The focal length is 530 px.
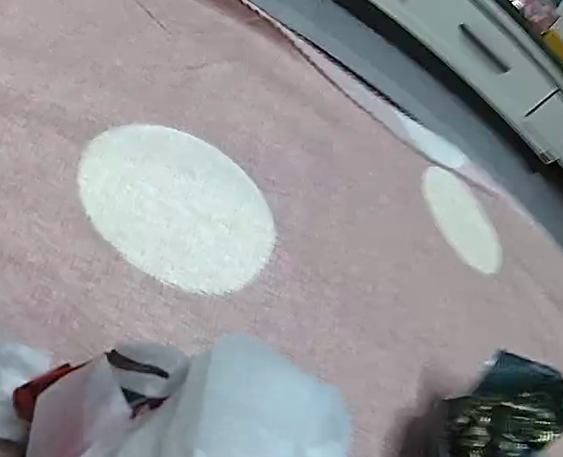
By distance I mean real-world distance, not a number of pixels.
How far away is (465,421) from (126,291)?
12.2cm

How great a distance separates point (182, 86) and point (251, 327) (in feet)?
0.340

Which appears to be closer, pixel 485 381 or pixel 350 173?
pixel 485 381

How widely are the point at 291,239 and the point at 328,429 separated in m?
0.113

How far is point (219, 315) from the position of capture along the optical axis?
158 millimetres

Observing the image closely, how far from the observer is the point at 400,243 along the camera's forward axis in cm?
24.0

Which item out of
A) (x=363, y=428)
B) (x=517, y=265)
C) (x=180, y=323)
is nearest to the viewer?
(x=180, y=323)

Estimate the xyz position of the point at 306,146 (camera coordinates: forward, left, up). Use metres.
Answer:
(0.234, -0.012, 0.036)

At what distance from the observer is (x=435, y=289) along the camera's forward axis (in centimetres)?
23.9

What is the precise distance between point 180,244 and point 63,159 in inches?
1.80

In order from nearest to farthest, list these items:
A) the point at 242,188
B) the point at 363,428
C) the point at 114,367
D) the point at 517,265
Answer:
the point at 114,367, the point at 363,428, the point at 242,188, the point at 517,265

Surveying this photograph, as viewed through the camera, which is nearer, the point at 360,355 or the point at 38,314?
the point at 38,314

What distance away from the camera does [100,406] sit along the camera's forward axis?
8.2cm

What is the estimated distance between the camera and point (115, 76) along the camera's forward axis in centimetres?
18.9

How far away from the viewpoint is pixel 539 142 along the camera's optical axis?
69.15 inches

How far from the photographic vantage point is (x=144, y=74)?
198 millimetres

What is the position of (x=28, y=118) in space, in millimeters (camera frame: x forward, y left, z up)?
(155, 80, 38)

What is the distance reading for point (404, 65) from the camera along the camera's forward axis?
1580mm

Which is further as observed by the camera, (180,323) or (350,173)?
(350,173)

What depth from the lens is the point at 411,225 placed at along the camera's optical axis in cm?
25.4

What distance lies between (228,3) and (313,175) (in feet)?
0.367

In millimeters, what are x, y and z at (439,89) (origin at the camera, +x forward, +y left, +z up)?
(1657, -535, 464)

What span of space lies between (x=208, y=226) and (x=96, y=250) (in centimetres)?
4.2
